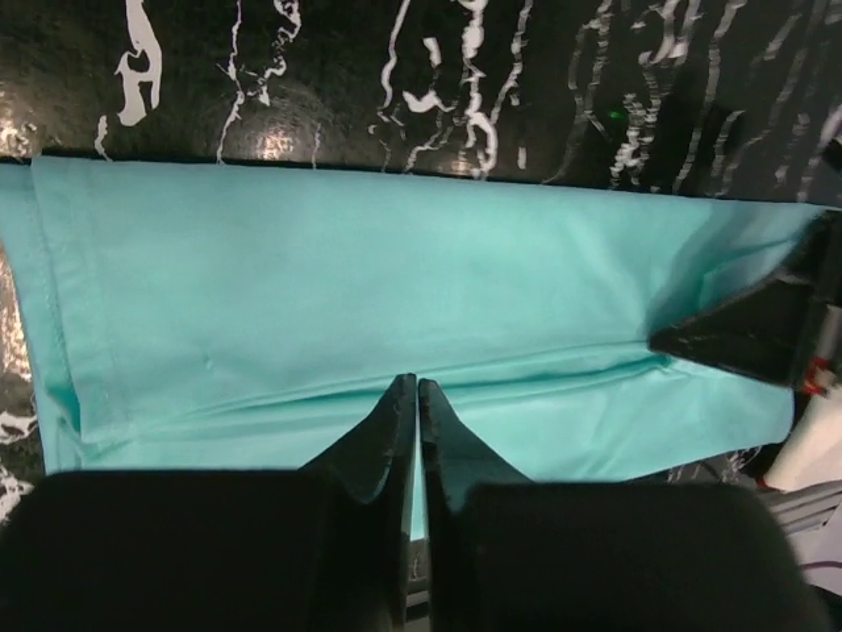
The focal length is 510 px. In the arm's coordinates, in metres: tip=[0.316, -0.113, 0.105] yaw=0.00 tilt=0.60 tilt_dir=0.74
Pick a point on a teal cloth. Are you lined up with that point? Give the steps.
Teal cloth: at (224, 315)
Going straight down, the gripper lands at: (317, 270)
Error right in the picture ≈ -0.042 m
Error up in the picture ≈ -0.014 m
Picture right, in the arm's axes = (cos(yaw), sin(yaw)) = (cos(0.00), sin(0.00)) = (1.000, 0.000)
Picture up, in the arm's axes = (-sin(yaw), cos(yaw)) = (0.000, 1.000)
Move = error right * picture right + error up * picture up = -0.042 * (1.000, 0.000) + (-0.014) * (0.000, 1.000) = (-0.042, -0.014) m
Goal = tip + move = (0.316, -0.113) + (-0.042, -0.014) = (0.274, -0.127) m
Length of the move = sqrt((-0.042)^2 + (-0.014)^2) = 0.044 m
Lined up (within 0.02 m)? 0.044 >= 0.02, so no
